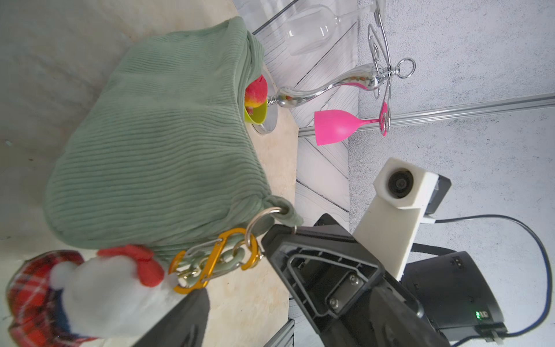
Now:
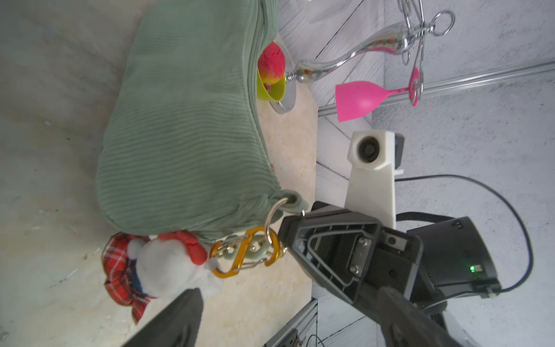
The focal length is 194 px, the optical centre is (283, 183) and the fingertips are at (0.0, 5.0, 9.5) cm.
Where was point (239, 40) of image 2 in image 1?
[230, 68]
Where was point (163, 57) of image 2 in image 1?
[151, 77]
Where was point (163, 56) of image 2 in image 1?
[150, 76]
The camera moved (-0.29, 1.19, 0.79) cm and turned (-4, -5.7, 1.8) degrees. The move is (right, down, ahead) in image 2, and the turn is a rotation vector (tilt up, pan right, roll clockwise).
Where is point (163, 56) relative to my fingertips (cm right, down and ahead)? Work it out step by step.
Match in image 1: (150, 76)
Lens distortion: small, but non-square pixels can throw off triangulation
Depth by eye: about 18.2 cm
Right of the camera: about -11.3 cm
Down from the camera: about -11.2 cm
Offset = (right, down, depth) - fingertips = (-11.3, -11.2, 18.2) - (0.0, 5.0, 9.5) = (-11.3, -16.2, 8.7) cm
Would the fingertips close on that exact spot? no
